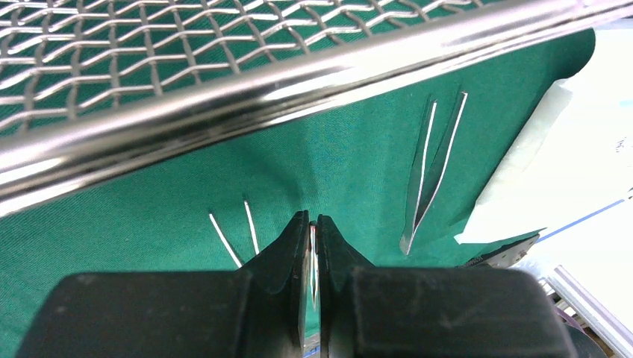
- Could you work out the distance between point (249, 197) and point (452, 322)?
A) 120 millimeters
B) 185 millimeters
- A)
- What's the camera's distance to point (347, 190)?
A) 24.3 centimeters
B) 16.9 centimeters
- B)
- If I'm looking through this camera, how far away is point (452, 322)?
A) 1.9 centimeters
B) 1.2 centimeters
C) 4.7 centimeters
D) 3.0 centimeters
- D)
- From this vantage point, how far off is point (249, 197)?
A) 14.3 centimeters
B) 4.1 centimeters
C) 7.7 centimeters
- A)
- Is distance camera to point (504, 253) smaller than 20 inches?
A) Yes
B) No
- A)
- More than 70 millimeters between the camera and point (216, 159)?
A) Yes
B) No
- A)
